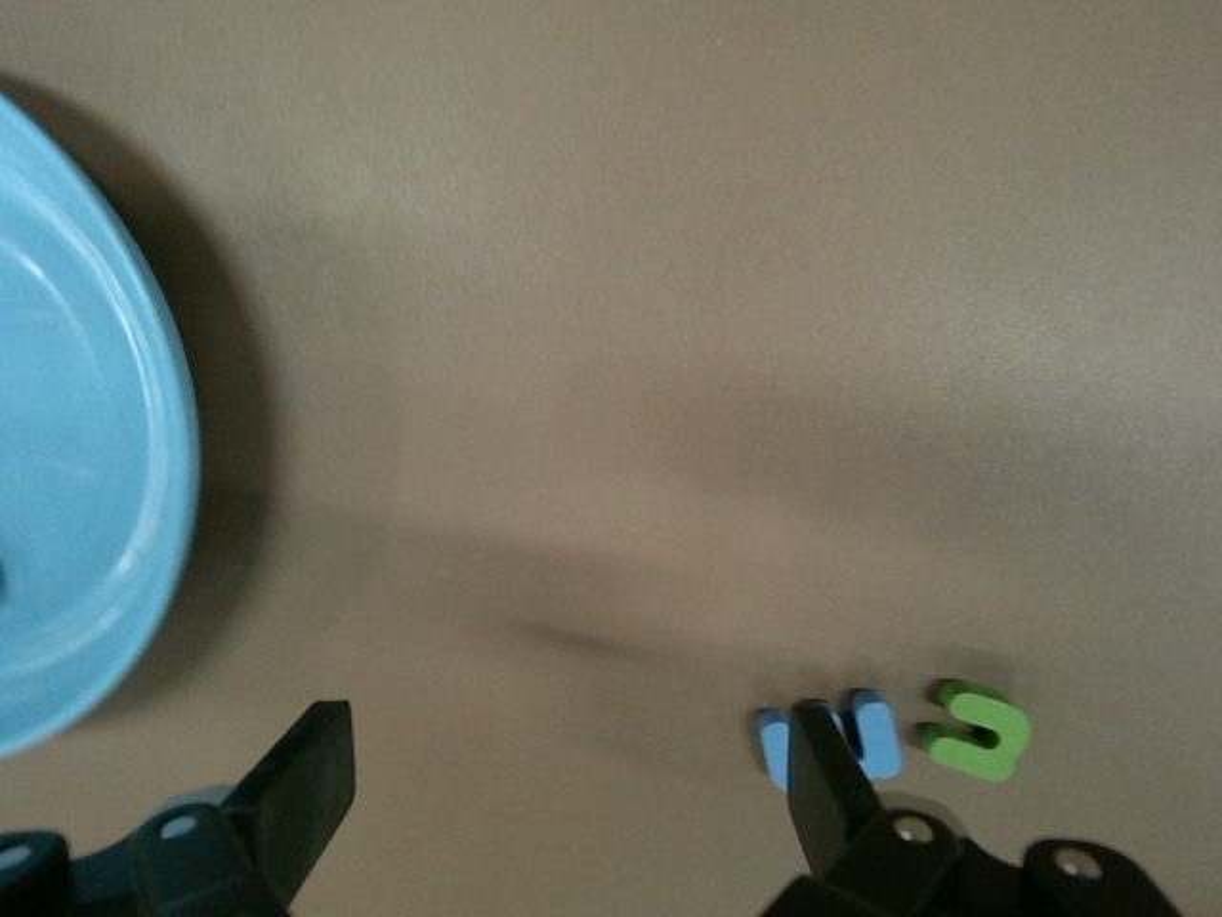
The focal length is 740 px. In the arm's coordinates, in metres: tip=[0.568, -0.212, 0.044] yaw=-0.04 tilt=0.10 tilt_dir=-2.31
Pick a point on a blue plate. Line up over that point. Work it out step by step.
Blue plate: at (100, 434)
Going straight down, the gripper lands at: (592, 654)
Gap right in the picture ≈ -0.137 m
Gap up in the picture ≈ 0.066 m
Picture right, in the arm's axes = (cos(yaw), sin(yaw)) = (cos(-0.04), sin(-0.04)) = (0.999, -0.040)
Picture up, in the arm's axes = (-sin(yaw), cos(yaw)) = (0.040, 0.999)
Move = gap right * picture right + gap up * picture up = -0.137 * (0.999, -0.040) + 0.066 * (0.040, 0.999) = (-0.134, 0.071) m
Goal = tip + move = (0.568, -0.212) + (-0.134, 0.071) = (0.434, -0.141) m
Distance to move = sqrt((-0.134)^2 + 0.071^2) = 0.152 m
Lined up to begin with (within 0.02 m)? 0.152 >= 0.02, so no
